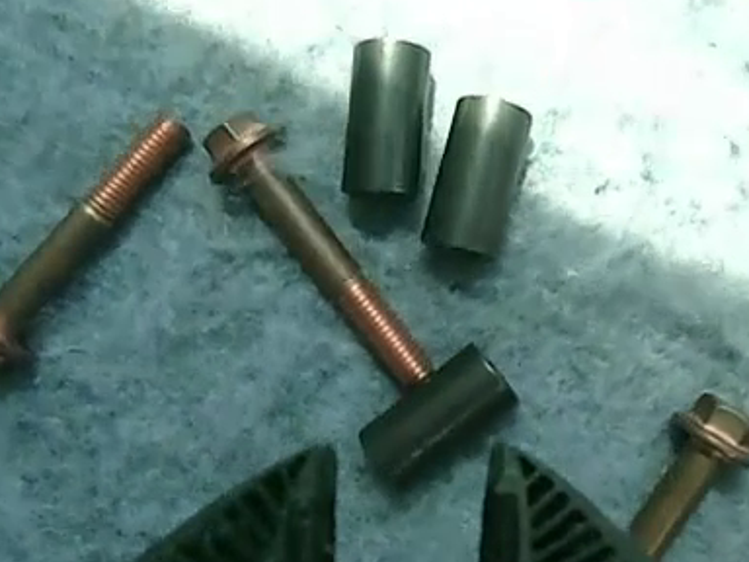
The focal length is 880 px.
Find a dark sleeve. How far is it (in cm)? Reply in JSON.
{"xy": [435, 412], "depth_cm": 19.4}
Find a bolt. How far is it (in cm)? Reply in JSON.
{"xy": [313, 244], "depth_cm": 20.2}
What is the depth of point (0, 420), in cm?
21.7
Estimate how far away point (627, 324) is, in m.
0.204
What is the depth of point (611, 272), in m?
0.205
